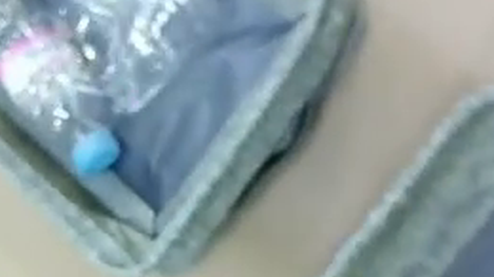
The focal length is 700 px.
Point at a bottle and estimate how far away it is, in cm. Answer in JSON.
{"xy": [46, 74], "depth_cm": 47.4}
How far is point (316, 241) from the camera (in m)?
0.428
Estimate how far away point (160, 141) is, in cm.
47.9
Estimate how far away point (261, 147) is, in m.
0.403
